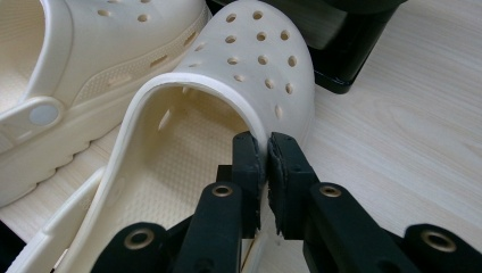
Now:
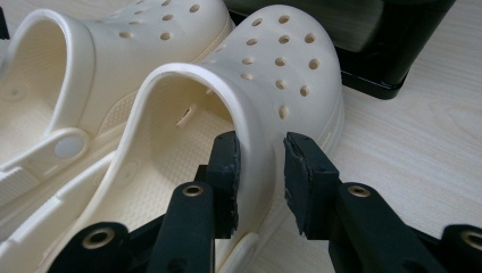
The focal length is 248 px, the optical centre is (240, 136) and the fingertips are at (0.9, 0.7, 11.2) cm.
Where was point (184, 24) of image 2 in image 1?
[162, 8]
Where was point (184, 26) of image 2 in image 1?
[162, 10]
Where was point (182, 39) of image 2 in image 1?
[159, 22]
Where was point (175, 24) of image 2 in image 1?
[153, 7]
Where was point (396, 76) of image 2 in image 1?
[348, 74]
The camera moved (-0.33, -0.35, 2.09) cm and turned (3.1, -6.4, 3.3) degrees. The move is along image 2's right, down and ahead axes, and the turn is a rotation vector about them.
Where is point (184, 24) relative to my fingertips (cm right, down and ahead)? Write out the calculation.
Same point in image 1: (162, 8)
Lens distortion: small
Without the rotation = (162, 8) rotated by (-3.1, 6.4, -3.3) degrees = (187, 32)
Parallax in y = 32 − 24 = 8 px, too small to triangulate
Depth ≈ 19.0 cm
Right of the camera = (x − centre x) × depth / focal length = (184 − 240) × 19.0 / 248 = -4.3 cm
Down from the camera = (y − centre y) × depth / focal length = (24 − 136) × 19.0 / 248 = -8.6 cm
From the fingertips = (right, down, depth) − fingertips = (-4.3, -8.6, 19.0) − (0.9, 0.7, 11.2) = (-5.2, -9.3, 7.8) cm
Is that point where the fingertips would close? no
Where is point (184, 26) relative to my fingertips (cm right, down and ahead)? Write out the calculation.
Same point in image 1: (162, 10)
Lens distortion: small
Without the rotation = (162, 10) rotated by (-3.1, 6.4, -3.3) degrees = (187, 33)
Parallax in y = 33 − 26 = 7 px, too small to triangulate
Depth ≈ 18.9 cm
Right of the camera = (x − centre x) × depth / focal length = (184 − 240) × 18.9 / 248 = -4.3 cm
Down from the camera = (y − centre y) × depth / focal length = (26 − 136) × 18.9 / 248 = -8.4 cm
From the fingertips = (right, down, depth) − fingertips = (-4.3, -8.4, 18.9) − (0.9, 0.7, 11.2) = (-5.2, -9.1, 7.7) cm
Is that point where the fingertips would close? no
